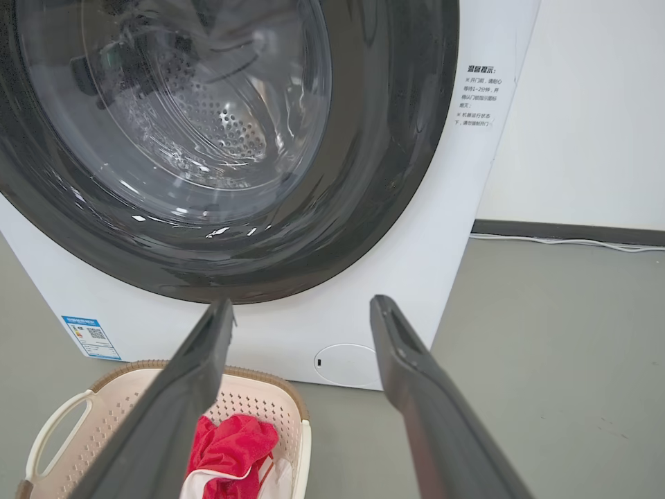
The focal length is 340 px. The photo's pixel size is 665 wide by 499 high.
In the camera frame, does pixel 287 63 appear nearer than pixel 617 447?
Yes

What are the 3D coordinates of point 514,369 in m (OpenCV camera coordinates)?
(0.335, 0.222, 0.650)

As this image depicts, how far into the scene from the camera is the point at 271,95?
36.8 cm

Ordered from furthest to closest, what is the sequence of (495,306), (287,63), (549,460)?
(495,306) > (549,460) > (287,63)

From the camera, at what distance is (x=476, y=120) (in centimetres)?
32.9

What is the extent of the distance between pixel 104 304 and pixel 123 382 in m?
0.13

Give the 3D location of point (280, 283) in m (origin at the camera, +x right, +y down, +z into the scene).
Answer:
(-0.066, 0.043, 0.425)

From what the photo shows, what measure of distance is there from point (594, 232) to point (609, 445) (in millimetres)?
646

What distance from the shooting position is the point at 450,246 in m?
0.40

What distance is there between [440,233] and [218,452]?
37.7cm

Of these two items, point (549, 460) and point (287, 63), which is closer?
point (287, 63)

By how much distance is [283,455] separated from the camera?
1.463 ft

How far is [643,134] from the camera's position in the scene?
33.45 inches

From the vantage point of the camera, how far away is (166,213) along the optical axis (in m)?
0.42

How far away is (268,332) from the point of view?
50.1cm

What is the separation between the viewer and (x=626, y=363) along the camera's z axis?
2.187 feet

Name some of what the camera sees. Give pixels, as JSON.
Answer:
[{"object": "basket", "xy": [81, 416]}]

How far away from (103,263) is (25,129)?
0.570 ft
